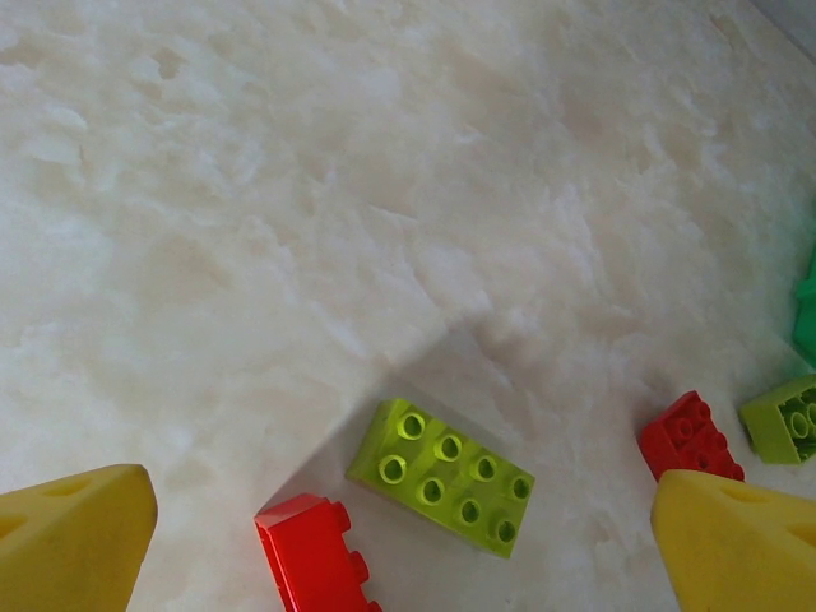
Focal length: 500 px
The red lego seen at (x=681, y=440) is the target. Which way does the lime green brick seen at (x=415, y=459) have to move in the image to reach it, right or left? right
Does a forward translation of 14cm leave the gripper's fingertips short of the point level with the red lego seen at (x=681, y=440)? (yes/no) no
